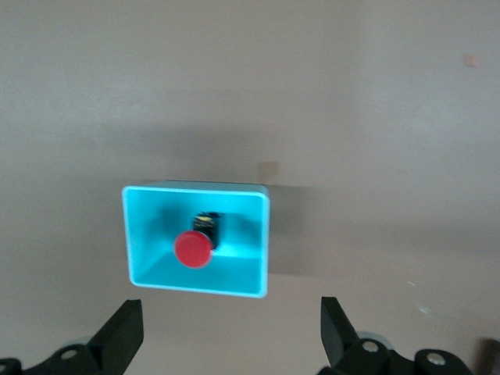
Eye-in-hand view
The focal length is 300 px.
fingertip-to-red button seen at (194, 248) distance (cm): 13.5
